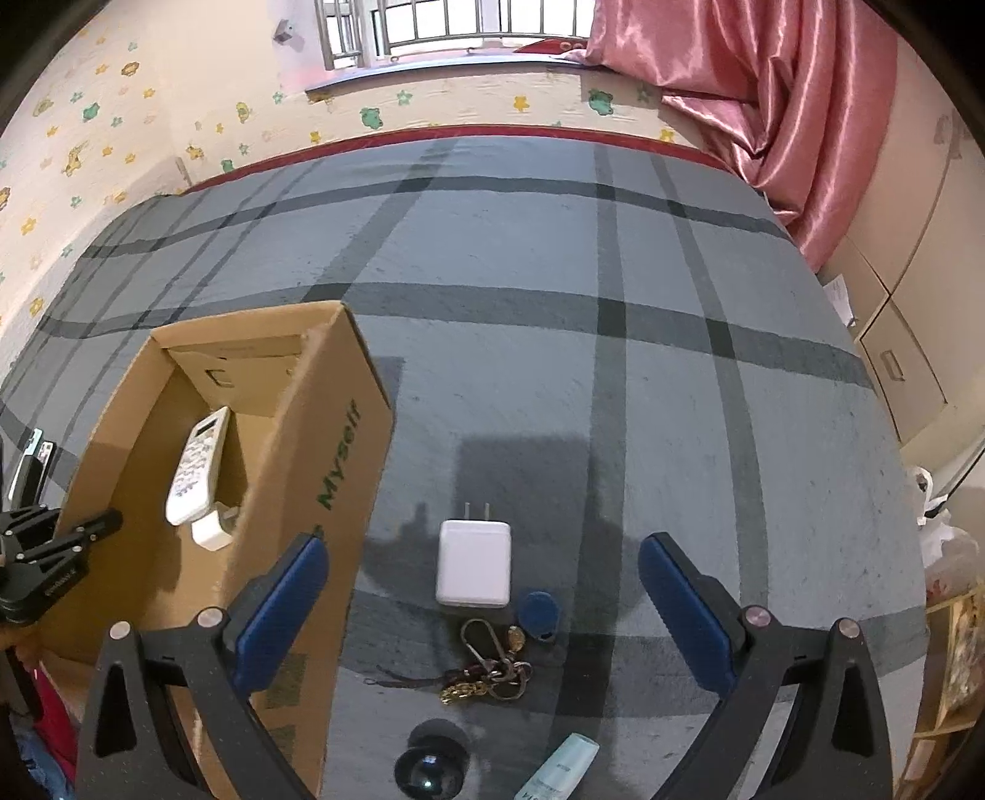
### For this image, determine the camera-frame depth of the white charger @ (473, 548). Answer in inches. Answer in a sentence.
The z-distance from the camera to the white charger @ (473, 548) is 8 inches.

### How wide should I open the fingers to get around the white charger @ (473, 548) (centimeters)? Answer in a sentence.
The white charger @ (473, 548) is roughly 4 centimeters across.

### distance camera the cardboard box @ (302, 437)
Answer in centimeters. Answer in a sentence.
Along the camera's viewing axis, the cardboard box @ (302, 437) is 16 centimeters out.

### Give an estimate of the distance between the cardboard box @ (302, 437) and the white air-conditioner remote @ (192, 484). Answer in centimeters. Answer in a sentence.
The vector from the cardboard box @ (302, 437) to the white air-conditioner remote @ (192, 484) has a length of 14 centimeters.

